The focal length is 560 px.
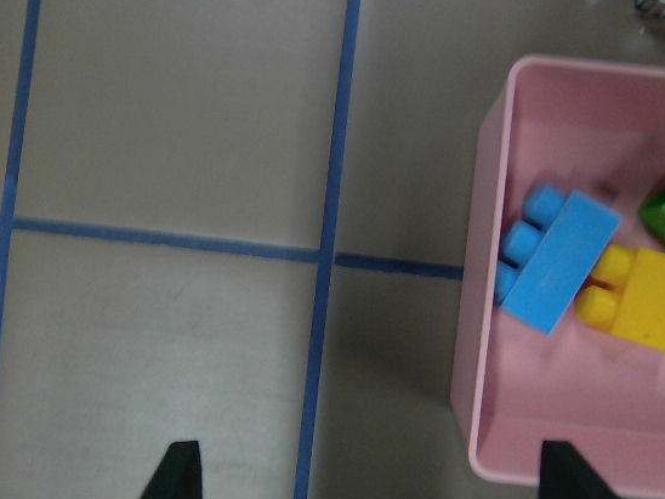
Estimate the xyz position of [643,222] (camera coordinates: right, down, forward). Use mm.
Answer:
(229, -20, 414)

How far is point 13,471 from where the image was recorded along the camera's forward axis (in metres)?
0.42

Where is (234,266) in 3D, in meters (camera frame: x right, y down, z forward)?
(-0.073, 0.013, 0.420)

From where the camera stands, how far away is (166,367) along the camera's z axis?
0.42m

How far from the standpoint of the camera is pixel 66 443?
421 mm

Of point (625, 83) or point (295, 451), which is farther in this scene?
point (295, 451)

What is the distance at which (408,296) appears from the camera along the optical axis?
1.369 feet

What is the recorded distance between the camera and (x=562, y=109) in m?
0.38

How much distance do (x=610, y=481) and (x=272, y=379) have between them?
22.9cm

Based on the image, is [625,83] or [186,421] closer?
[625,83]

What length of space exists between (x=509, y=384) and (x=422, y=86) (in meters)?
0.23

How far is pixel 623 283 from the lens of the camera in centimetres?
38.2

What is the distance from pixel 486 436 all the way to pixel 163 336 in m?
0.24

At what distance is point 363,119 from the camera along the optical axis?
420 millimetres

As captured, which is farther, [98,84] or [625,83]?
[98,84]

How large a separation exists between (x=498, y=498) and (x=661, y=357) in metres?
0.16

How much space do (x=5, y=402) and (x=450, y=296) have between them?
13.50 inches

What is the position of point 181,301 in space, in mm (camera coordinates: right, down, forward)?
(-113, 39, 420)

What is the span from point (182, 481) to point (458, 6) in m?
0.40

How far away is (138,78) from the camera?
0.42 metres

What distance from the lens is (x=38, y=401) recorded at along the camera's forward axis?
421 mm
